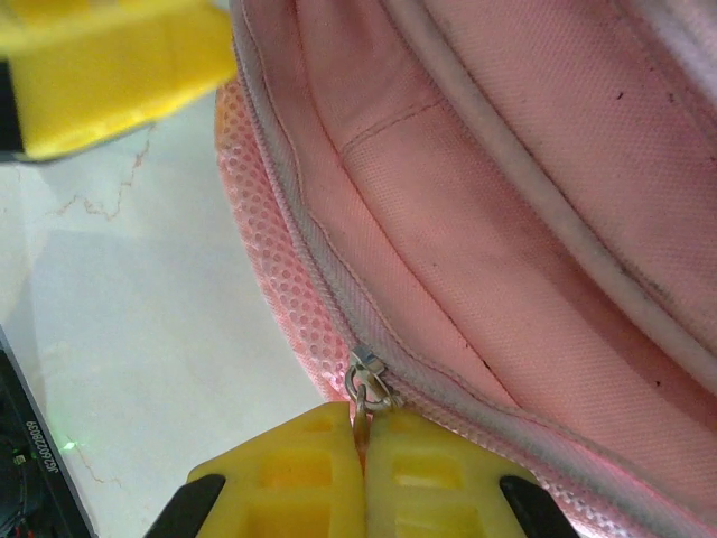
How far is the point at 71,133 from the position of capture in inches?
4.43

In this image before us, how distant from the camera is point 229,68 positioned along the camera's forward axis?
0.13 metres

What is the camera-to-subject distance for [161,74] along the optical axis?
12.0 cm

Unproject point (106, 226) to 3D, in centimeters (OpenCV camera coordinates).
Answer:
(-16.1, -2.6, 28.3)

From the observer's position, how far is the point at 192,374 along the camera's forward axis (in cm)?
23.8

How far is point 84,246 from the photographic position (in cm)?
29.4

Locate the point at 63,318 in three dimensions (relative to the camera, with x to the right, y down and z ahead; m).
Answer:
(-0.203, 0.036, 0.303)

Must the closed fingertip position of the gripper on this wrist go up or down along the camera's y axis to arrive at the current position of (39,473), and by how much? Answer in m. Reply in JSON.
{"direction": "down", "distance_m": 0.106}

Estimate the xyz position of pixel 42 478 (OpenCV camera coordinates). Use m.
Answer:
(-0.212, 0.143, 0.295)

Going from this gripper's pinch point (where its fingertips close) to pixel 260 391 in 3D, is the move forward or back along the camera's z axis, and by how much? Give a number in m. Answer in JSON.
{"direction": "forward", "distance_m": 0.120}

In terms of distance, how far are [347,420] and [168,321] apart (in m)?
0.20

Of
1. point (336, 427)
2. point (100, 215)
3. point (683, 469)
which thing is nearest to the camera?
point (336, 427)

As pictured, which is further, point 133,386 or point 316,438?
point 133,386

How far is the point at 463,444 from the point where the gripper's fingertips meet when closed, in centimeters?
2.7

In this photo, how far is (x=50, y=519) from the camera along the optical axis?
0.29 meters

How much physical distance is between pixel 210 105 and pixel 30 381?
249 millimetres

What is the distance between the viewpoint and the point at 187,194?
0.806 ft

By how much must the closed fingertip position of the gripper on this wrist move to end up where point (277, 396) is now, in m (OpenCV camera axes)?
(-0.038, 0.027, 0.115)

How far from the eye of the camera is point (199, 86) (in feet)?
0.41

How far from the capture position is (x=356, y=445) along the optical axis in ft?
0.24

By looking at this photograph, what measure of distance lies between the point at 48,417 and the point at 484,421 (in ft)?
1.08

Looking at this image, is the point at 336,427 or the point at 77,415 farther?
the point at 77,415

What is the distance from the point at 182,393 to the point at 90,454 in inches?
3.91

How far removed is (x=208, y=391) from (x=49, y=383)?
160 millimetres

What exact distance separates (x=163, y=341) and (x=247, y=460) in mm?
205

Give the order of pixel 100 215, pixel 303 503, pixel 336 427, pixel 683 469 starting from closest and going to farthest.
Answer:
pixel 303 503 → pixel 336 427 → pixel 683 469 → pixel 100 215
